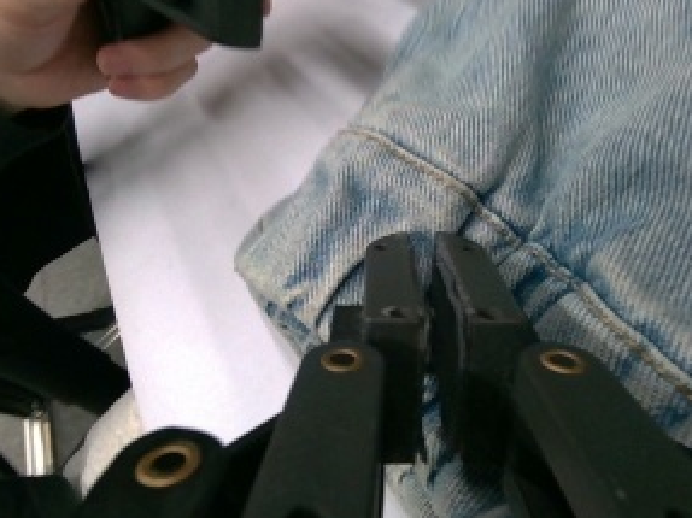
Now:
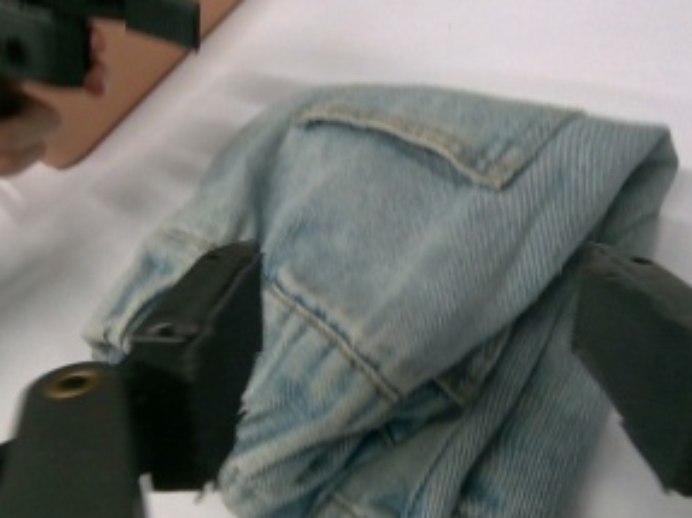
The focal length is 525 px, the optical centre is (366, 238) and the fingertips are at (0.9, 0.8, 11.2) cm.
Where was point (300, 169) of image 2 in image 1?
[619, 48]
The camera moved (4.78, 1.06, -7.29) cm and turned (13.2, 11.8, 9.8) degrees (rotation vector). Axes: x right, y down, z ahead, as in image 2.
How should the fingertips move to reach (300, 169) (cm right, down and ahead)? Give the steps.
Match in image 1: (619, 48)
Lens distortion: small
Corrected for the turn = (619, 48) rotated by (-13.2, -11.8, -9.8) degrees = (465, 158)
Parallax in x = 465 − 300 = 165 px
Pixels from centre = 465 − 366 = 99 px
Depth = (focal length × move right − pixels from centre × move ahead) ÷ parallax = (525 × 4.78 − 99 × (-7.29)) ÷ 165 = (2509.5 − (-721.71)) ÷ 165 = 3231.21 ÷ 165 = 19.6 cm
Right of the camera = (x − centre x) × depth ÷ focal length = (300 − 366) × 19.6 ÷ 525 = -2.5 cm
Down from the camera = (y − centre y) × depth ÷ focal length = (169 − 238) × 19.6 ÷ 525 = -2.6 cm
From the fingertips = (right, down, depth) − fingertips = (-2.5, -2.6, 19.6) − (0.9, 0.8, 11.2) = (-3.4, -3.4, 8.4) cm
Is that point where the fingertips would close? no
